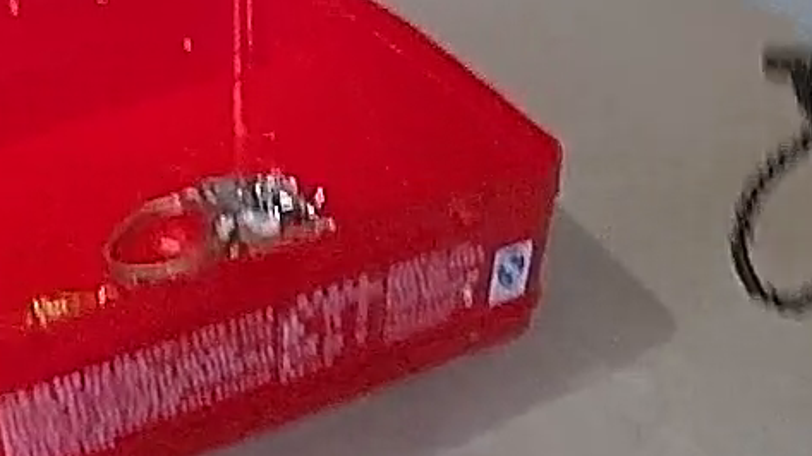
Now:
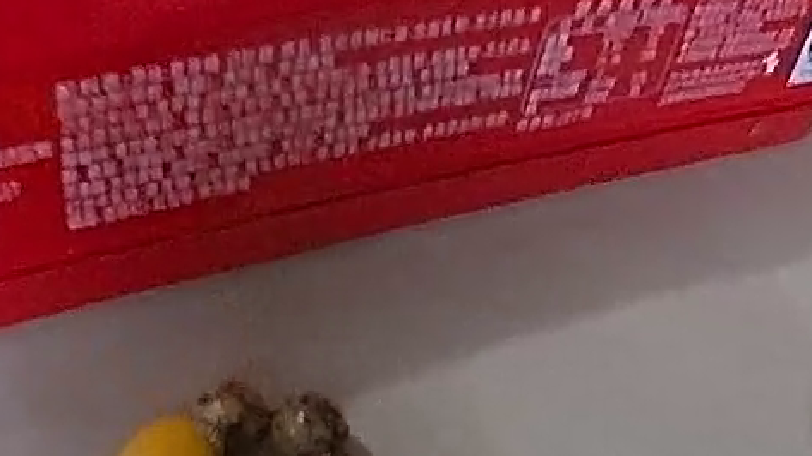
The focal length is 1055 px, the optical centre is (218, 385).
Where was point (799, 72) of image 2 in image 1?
[494, 294]
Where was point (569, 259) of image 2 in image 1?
[327, 453]
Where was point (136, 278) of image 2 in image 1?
out of view
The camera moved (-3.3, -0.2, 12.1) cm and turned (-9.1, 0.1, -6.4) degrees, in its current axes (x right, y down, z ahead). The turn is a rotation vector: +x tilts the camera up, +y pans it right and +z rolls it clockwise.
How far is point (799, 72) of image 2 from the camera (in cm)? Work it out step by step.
Match in image 1: (494, 294)
Lens distortion: too large to triangulate
Depth by eye ≈ 19.5 cm
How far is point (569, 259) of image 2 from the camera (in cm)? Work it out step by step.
Match in image 1: (327, 453)
Lens distortion: too large to triangulate
Depth by eye ≈ 18.6 cm
